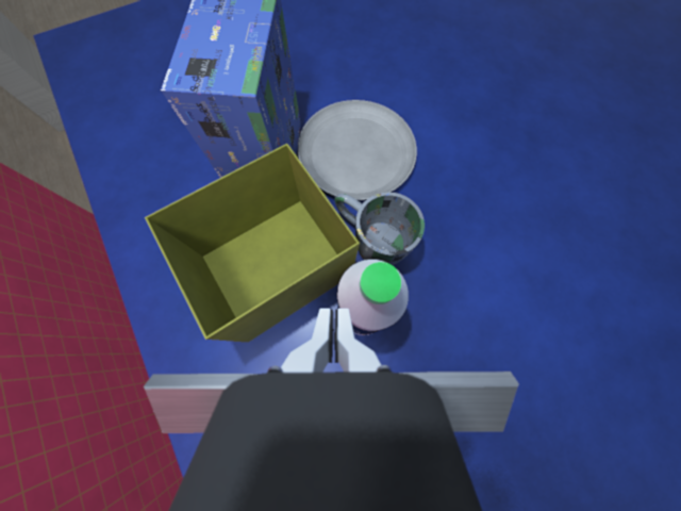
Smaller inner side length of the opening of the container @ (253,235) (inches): 5
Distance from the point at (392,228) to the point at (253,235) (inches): 7
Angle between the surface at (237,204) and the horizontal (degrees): 90
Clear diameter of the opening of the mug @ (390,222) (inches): 3
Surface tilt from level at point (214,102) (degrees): 90
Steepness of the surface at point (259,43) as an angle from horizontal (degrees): 0
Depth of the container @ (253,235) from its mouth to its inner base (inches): 5
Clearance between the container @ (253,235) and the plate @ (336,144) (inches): 1
